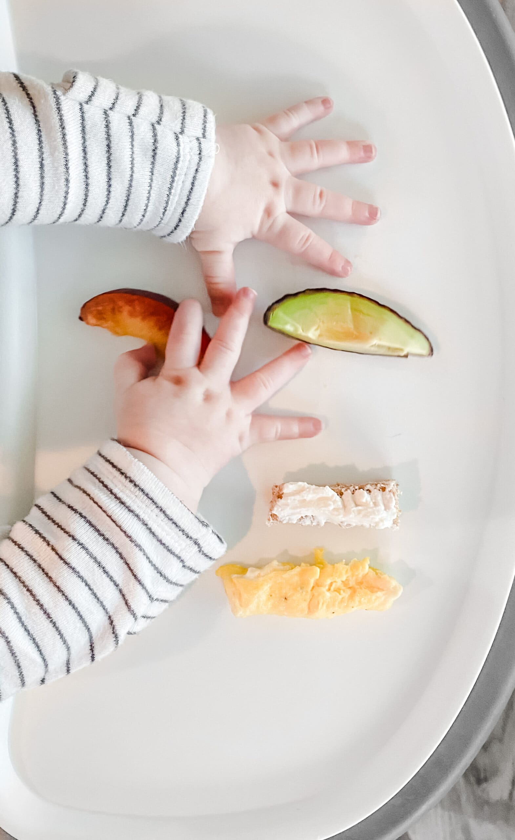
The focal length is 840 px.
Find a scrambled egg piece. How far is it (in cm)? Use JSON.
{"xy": [308, 589], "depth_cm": 35.7}
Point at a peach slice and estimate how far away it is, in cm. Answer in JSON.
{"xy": [134, 316], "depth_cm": 35.7}
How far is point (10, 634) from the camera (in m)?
0.324
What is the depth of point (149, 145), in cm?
33.2
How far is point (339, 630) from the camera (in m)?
0.365
